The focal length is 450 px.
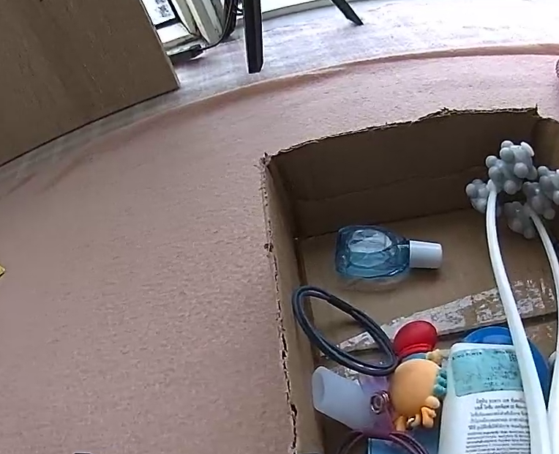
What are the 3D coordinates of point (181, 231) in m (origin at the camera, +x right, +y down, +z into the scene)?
(-0.065, 0.003, 0.299)

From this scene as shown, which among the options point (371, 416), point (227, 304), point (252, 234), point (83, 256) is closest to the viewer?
point (371, 416)

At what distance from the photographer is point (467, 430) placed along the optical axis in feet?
0.472

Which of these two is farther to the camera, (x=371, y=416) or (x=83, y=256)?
(x=83, y=256)

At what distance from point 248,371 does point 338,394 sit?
6.1 cm

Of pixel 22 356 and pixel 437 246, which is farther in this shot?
pixel 22 356

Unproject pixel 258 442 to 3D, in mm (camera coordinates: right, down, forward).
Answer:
(-8, 99, 192)

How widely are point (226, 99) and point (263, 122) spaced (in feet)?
0.185

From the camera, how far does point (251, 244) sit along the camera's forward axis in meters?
0.278

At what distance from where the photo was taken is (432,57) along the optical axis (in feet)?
1.283

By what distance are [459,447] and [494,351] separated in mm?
42

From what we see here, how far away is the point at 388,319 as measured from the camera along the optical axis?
8.49 inches

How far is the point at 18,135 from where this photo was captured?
0.445m

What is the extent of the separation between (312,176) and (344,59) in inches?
9.23

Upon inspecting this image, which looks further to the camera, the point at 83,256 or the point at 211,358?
the point at 83,256

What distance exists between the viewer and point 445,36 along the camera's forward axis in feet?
1.403

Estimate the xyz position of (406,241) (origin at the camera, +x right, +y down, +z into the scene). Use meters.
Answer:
(0.065, 0.005, 0.227)

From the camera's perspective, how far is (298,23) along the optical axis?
506 millimetres

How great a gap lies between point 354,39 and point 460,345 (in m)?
0.374

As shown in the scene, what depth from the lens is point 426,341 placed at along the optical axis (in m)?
0.182

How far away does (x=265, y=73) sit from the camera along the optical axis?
1.411 feet

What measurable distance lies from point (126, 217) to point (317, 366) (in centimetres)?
20.0

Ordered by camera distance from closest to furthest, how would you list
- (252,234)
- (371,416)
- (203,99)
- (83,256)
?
(371,416) < (252,234) < (83,256) < (203,99)
